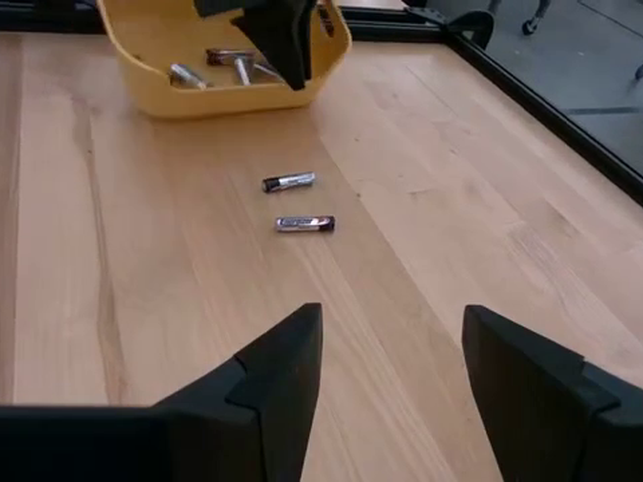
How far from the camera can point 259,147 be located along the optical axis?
37.9 cm

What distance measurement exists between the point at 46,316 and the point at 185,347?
75 millimetres

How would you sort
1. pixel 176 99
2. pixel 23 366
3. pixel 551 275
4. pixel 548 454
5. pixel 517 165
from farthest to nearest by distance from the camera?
pixel 517 165
pixel 176 99
pixel 551 275
pixel 23 366
pixel 548 454

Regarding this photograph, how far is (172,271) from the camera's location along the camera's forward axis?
0.274 meters

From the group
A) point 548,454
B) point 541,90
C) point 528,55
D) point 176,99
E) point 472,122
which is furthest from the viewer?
point 528,55

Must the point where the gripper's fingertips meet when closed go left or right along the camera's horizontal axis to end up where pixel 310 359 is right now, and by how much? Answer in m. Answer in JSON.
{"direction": "left", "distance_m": 0.021}

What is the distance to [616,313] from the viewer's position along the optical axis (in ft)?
0.997

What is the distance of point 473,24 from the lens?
24.86 inches

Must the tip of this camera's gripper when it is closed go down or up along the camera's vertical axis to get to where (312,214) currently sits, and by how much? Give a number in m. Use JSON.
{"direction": "up", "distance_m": 0.039}

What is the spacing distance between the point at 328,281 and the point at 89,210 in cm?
16.6

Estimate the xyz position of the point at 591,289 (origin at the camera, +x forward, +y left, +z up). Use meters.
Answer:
(0.317, -0.210, -0.038)

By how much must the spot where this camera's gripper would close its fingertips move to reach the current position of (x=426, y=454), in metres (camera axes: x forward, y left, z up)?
(0.108, -0.035, -0.090)

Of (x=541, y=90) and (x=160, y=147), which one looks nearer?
(x=160, y=147)

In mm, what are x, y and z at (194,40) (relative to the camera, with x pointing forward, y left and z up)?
(445, 126, 202)

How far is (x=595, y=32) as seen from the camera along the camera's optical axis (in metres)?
4.021

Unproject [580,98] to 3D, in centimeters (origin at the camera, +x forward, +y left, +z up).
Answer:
(279.8, -177.0, 97.3)

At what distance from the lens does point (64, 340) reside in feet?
0.763

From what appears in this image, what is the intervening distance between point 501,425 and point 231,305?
201 millimetres

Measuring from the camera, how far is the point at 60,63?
1.383 ft

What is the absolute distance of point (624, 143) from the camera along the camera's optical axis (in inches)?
95.77

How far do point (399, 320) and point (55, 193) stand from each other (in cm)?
24.6

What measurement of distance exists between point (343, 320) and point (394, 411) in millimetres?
62

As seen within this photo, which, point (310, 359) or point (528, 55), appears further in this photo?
point (528, 55)

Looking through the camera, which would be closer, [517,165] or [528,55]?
[517,165]

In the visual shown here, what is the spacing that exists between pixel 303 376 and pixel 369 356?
0.178 meters

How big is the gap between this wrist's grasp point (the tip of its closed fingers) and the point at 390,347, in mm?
158

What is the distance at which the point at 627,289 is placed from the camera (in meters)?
0.323
